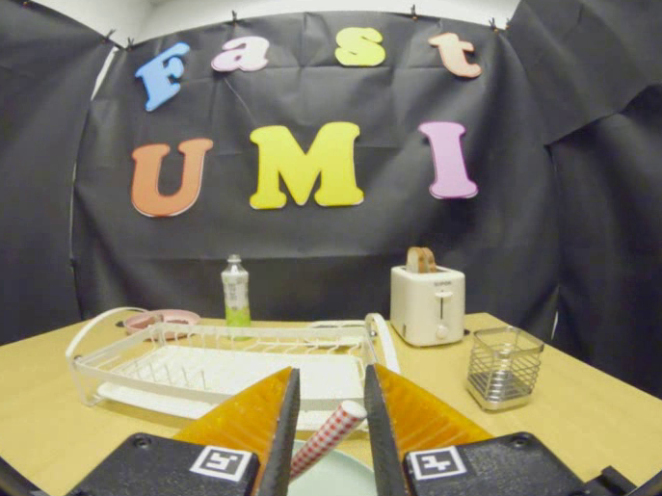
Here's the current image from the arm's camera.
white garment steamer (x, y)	No white garment steamer in this image.
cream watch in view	False.
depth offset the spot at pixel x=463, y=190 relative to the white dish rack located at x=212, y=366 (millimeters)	454
